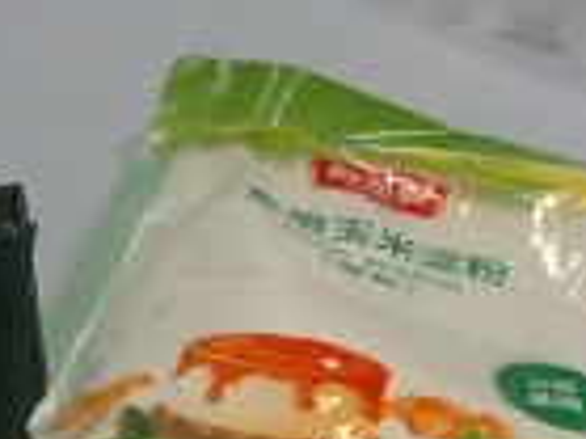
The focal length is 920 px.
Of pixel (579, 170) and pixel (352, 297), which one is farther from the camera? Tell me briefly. That's pixel (579, 170).
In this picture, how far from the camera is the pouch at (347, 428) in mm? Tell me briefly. About 167 millimetres from the camera.
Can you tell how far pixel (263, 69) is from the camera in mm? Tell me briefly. 297 millimetres.
